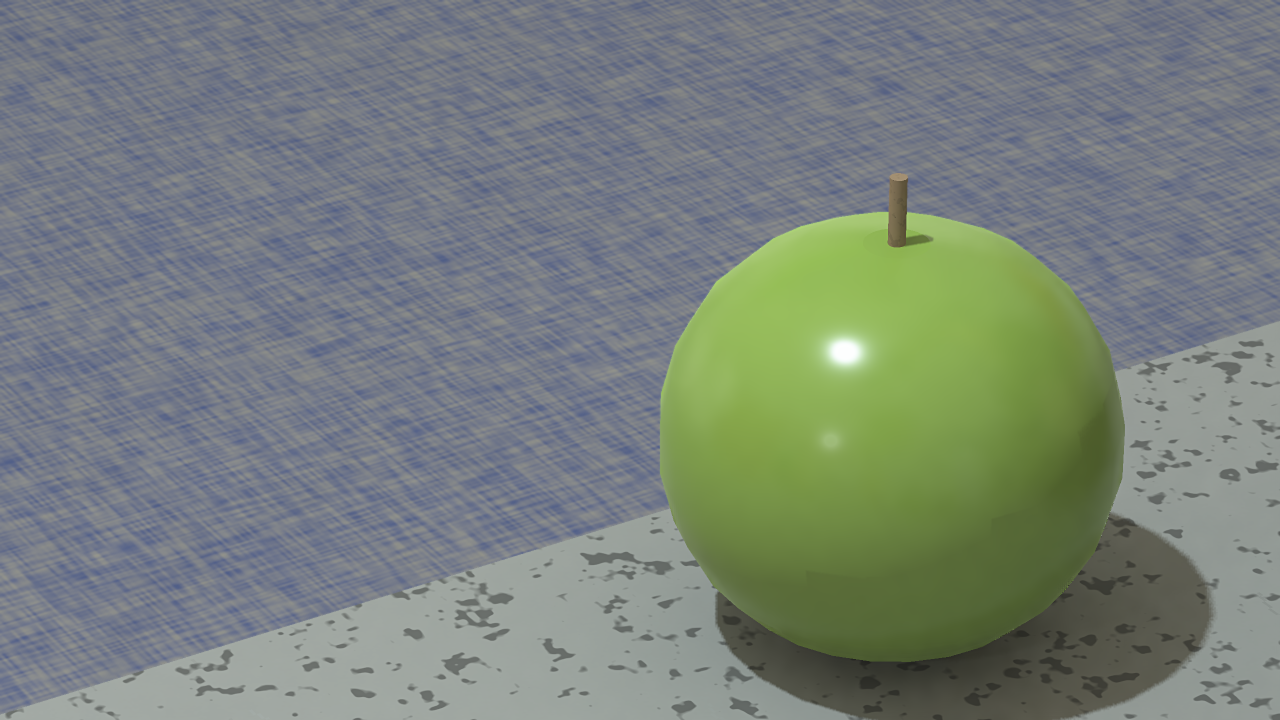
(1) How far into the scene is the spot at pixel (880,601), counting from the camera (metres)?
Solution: Maybe 0.70 metres.
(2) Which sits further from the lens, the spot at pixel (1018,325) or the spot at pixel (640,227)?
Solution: That would be the spot at pixel (640,227).
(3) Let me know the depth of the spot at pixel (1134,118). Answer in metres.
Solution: 2.60 metres or so.
